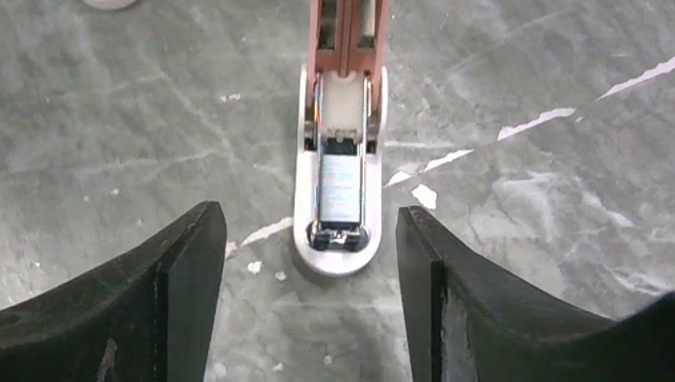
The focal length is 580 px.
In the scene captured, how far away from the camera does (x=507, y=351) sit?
0.06 m

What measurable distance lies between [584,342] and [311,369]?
14.4 centimetres

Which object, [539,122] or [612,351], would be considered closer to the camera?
[612,351]

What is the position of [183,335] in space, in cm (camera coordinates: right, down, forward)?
(-3.0, 2.8, 11.3)

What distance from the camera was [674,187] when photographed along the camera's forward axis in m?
0.20

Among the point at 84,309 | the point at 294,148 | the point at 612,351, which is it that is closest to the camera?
the point at 612,351

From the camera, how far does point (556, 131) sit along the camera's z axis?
202 mm

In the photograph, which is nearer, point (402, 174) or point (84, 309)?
point (84, 309)

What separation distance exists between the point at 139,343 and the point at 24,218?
0.396 ft

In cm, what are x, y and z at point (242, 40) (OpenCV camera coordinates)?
(-3.4, -5.4, 20.5)

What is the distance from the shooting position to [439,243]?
112 mm

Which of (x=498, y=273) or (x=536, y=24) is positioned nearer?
(x=498, y=273)

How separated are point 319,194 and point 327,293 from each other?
0.105ft

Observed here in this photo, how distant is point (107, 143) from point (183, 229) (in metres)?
0.09

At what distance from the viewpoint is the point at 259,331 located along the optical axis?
0.589 ft

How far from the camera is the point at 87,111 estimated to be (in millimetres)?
195

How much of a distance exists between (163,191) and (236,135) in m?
0.03

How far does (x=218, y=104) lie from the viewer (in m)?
0.20

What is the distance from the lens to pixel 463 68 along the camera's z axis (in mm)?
206

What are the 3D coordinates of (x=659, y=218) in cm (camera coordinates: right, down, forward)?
(10.8, 0.9, 19.6)

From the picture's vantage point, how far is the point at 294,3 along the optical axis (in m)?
0.21

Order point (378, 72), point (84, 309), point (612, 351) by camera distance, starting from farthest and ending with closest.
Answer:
1. point (378, 72)
2. point (84, 309)
3. point (612, 351)

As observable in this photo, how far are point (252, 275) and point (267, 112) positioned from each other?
5.5cm
